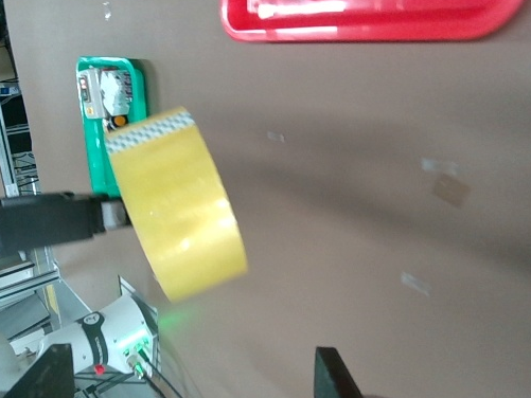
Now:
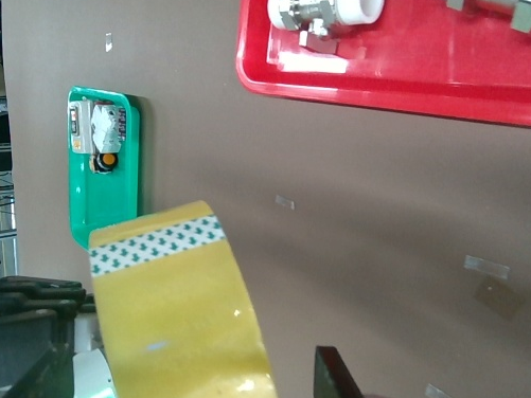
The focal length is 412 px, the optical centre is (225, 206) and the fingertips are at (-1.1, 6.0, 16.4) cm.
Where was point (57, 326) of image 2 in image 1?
[90, 209]
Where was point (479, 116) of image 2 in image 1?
[424, 37]
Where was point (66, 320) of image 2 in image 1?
[95, 205]
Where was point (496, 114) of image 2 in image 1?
[436, 34]
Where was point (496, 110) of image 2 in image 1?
[436, 30]
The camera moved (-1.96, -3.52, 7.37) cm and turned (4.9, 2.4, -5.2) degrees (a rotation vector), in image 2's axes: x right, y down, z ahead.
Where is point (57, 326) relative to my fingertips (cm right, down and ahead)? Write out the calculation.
Same point in image 1: (90, 209)
Lens distortion: small
With the camera's turn undone = (90, 209) rotated by (-4.9, -2.4, 5.2) degrees = (69, 231)
Shift in y = 231 − 326 = -95 px
Pixels from centre = 231 − 206 = 25 px
Depth = (focal length × move down − pixels from centre × move ahead) / shift = (412 × (-3.52) − 25 × 7.37) / (-95) = (-1450.24 − 184.25) / (-95) = -1634.49 / (-95) = 17.2 cm
Right of the camera = (x − centre x) × depth / focal length = (57 − 225) × 17.2 / 412 = -7.0 cm
Down from the camera = (y − centre y) × depth / focal length = (326 − 206) × 17.2 / 412 = 5.0 cm
From the fingertips = (right, down, depth) − fingertips = (-7.0, 5.0, 17.2) − (-1.1, 6.0, 16.4) = (-5.9, -1.0, 0.8) cm
Between the fingers? no
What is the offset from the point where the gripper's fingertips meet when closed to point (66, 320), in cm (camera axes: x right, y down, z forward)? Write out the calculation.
Same point in image 1: (95, 205)
Lens distortion: small
With the camera's turn undone = (95, 205) rotated by (-4.9, -2.4, 5.2) degrees = (74, 228)
Shift in y = 228 − 320 = -92 px
Pixels from centre = 228 − 206 = 22 px
Depth = (focal length × move down − pixels from centre × move ahead) / shift = (412 × (-3.52) − 22 × 7.37) / (-92) = (-1450.24 − 162.14) / (-92) = -1612.38 / (-92) = 17.5 cm
Right of the camera = (x − centre x) × depth / focal length = (66 − 225) × 17.5 / 412 = -6.8 cm
Down from the camera = (y − centre y) × depth / focal length = (320 − 206) × 17.5 / 412 = 4.8 cm
From the fingertips = (right, down, depth) − fingertips = (-6.8, 4.8, 17.5) − (-1.1, 6.0, 16.4) = (-5.7, -1.2, 1.1) cm
Between the fingers? no
